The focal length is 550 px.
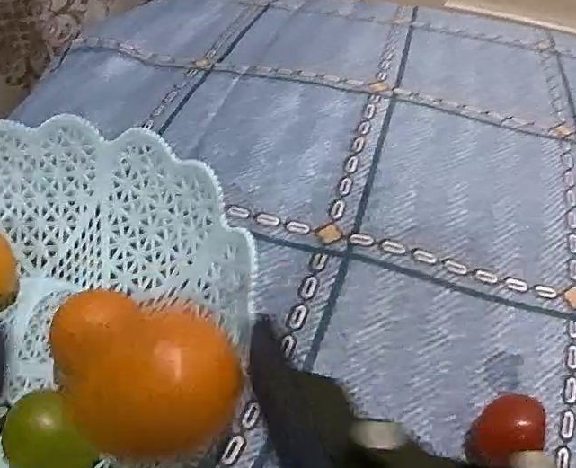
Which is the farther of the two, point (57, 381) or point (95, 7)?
point (95, 7)

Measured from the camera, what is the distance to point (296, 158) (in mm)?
301

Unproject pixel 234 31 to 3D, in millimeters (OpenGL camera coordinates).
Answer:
(-37, 157, -412)

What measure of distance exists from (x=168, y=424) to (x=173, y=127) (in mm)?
225

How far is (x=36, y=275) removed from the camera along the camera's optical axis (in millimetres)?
245

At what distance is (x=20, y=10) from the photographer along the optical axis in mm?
376

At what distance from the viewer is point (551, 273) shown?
25.0 centimetres

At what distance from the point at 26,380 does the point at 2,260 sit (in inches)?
2.22

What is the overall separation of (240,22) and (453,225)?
260mm

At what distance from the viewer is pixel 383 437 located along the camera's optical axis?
89 mm

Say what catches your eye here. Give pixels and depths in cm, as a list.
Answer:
- red fruit (508,427): 18.0 cm
- pale blue latticed plastic basket (43,189): 25.2 cm
- blue checked bedcover (537,180): 29.2 cm
- blurred orange fruit (151,377): 12.9 cm

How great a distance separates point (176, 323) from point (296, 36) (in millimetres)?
320

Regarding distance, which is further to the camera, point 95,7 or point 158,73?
point 95,7

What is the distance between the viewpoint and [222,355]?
140mm

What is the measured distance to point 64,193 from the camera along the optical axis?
0.25 meters

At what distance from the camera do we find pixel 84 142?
0.24 meters

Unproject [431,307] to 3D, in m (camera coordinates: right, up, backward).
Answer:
(0.065, -0.032, -0.239)

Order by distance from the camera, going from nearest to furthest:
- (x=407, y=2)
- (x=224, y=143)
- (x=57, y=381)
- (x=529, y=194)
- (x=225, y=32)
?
(x=57, y=381)
(x=529, y=194)
(x=224, y=143)
(x=225, y=32)
(x=407, y=2)
